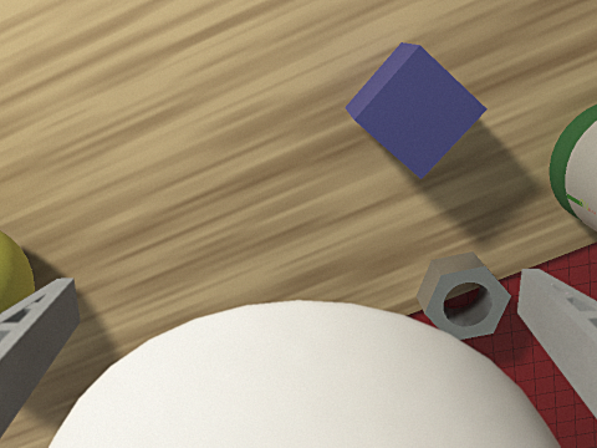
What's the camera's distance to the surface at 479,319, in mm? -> About 254 mm from the camera.
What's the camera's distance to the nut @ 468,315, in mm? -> About 261 mm from the camera.
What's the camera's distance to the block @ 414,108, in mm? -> About 206 mm from the camera.
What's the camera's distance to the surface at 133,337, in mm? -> About 269 mm from the camera.
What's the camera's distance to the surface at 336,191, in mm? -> About 249 mm from the camera.
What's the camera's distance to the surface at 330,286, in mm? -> About 264 mm from the camera.
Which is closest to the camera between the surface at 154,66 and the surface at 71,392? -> The surface at 154,66, I think.
